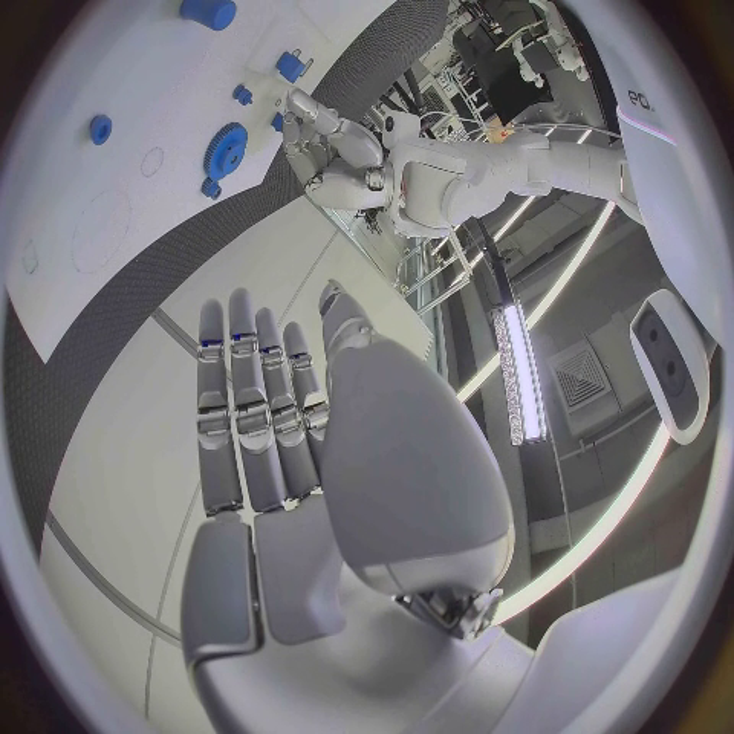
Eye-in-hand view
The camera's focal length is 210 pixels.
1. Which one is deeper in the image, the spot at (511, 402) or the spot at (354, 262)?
spot at (354, 262)
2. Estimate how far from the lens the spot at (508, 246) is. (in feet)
11.0
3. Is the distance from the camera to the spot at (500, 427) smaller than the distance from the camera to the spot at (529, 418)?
no
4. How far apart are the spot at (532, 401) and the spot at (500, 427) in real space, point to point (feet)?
8.4
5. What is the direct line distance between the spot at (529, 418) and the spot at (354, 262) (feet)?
4.1
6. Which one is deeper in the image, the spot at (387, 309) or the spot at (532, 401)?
spot at (387, 309)
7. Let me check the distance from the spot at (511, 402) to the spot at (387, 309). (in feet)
3.5
